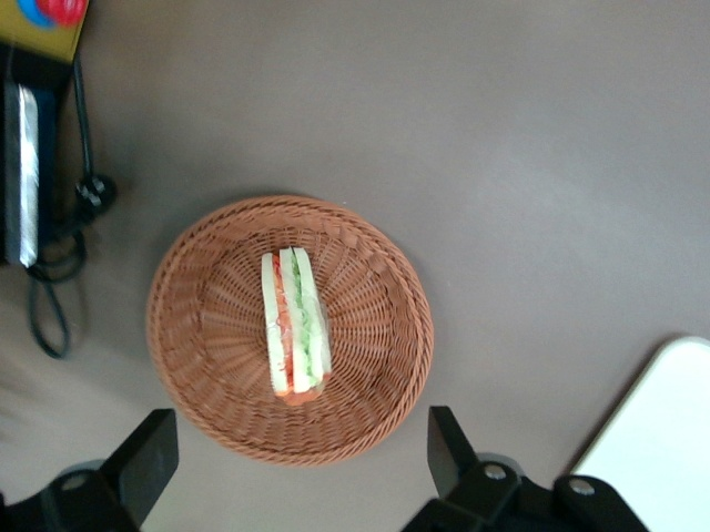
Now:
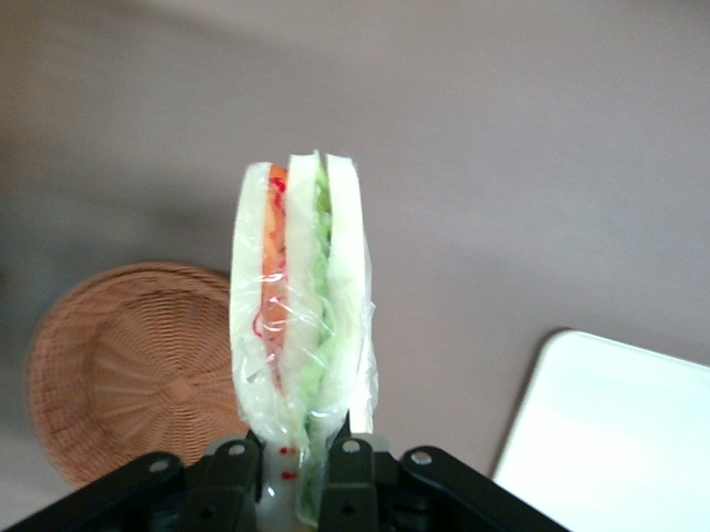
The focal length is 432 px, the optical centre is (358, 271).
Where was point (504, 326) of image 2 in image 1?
[624, 322]
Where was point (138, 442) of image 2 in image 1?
[236, 374]
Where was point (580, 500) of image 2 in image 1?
[654, 501]
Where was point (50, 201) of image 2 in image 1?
[192, 115]
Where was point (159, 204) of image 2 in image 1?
[305, 138]
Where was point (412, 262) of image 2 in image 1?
[550, 242]
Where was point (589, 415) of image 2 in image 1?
[686, 423]
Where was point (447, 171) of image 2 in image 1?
[610, 155]
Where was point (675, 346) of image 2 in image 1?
out of view
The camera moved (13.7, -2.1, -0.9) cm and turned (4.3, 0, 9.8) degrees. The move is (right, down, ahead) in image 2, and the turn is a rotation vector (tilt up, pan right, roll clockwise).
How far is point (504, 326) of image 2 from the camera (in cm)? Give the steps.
In image 1: (624, 322)
Lens distortion: small
Without the rotation = (624, 322) rotated by (-4.3, 0, -9.8) degrees = (634, 308)
Shift in x = 634 − 504 = 130 px
Pixels from centre = 634 − 358 = 276 px
Depth = (focal length × move right − pixels from centre × move ahead) / shift = (432 × 13.7 − 276 × (-0.9)) / 130 = (5918.4 − (-248.4)) / 130 = 6166.8 / 130 = 47.4 cm
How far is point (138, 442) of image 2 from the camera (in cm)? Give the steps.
In image 1: (236, 374)
Lens distortion: small
Without the rotation = (236, 374) rotated by (-4.3, 0, -9.8) degrees = (256, 429)
Shift in x = 256 − 138 = 118 px
Pixels from centre = 256 − 358 = -102 px
Depth = (focal length × move right − pixels from centre × move ahead) / shift = (432 × 13.7 − (-102) × (-0.9)) / 118 = (5918.4 − 91.8) / 118 = 5826.6 / 118 = 49.4 cm
